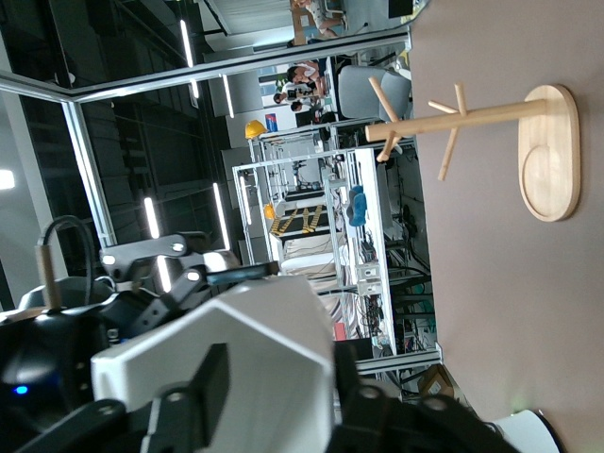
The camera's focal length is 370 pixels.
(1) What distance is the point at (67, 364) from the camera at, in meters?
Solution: 0.220 meters from the camera.
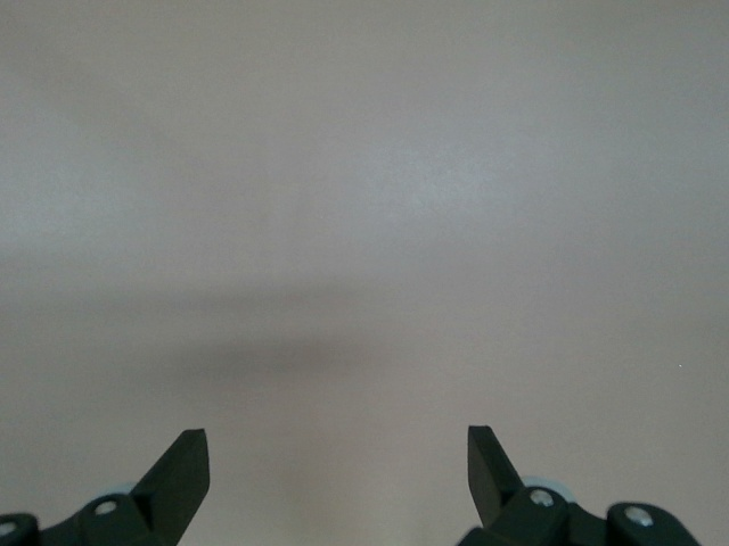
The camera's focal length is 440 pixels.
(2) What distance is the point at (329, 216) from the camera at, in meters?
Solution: 0.609 meters from the camera.
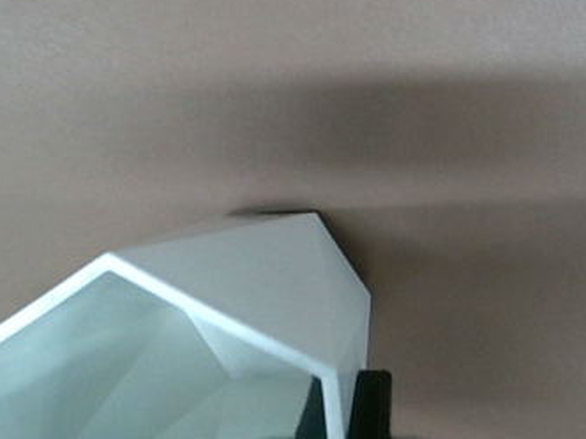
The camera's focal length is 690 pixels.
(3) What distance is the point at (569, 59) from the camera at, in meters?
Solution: 0.195 meters from the camera.
